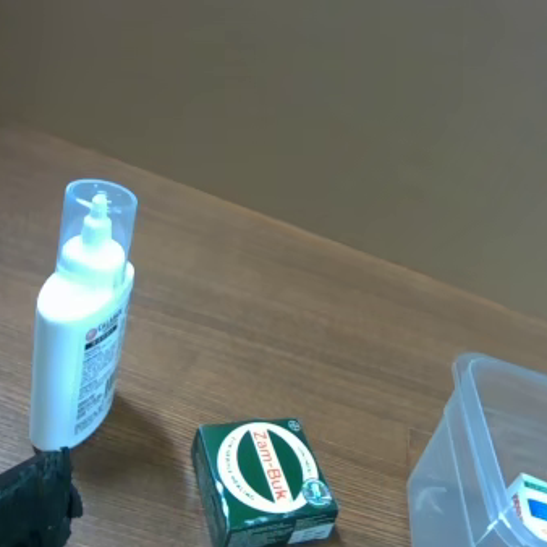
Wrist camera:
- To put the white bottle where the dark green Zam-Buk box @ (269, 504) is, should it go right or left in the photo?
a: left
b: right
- b
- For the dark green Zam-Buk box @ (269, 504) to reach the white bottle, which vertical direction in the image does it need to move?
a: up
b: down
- a
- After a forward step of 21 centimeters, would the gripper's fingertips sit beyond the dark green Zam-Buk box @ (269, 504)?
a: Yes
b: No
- a
